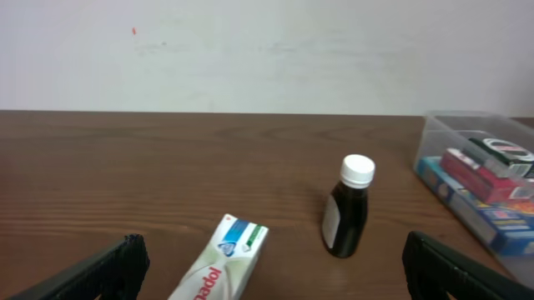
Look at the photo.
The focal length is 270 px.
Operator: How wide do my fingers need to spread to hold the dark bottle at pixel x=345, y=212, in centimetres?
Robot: Roughly 3.9 cm.
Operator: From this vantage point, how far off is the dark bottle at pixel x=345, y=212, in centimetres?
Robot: Roughly 26.8 cm.
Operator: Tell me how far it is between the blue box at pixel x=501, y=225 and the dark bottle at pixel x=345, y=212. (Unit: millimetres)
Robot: Roughly 181 mm.
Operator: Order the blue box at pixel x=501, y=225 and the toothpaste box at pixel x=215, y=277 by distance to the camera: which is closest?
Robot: The toothpaste box.
